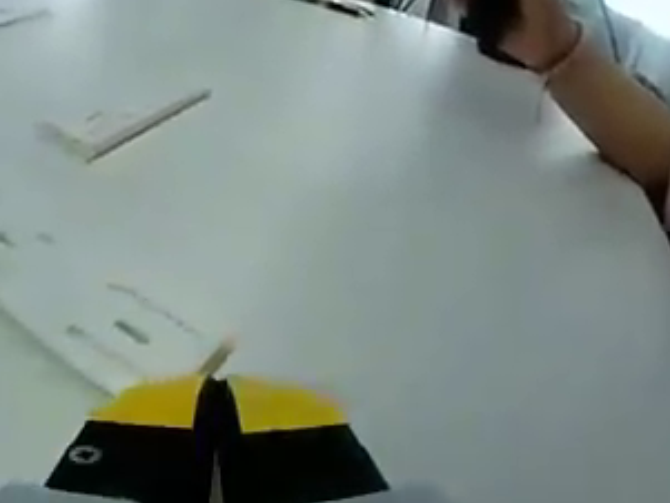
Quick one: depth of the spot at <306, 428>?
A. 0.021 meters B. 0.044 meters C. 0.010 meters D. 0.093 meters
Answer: D
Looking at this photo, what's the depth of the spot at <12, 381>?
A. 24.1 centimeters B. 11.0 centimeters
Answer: B
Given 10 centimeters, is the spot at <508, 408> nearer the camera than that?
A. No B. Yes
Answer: A
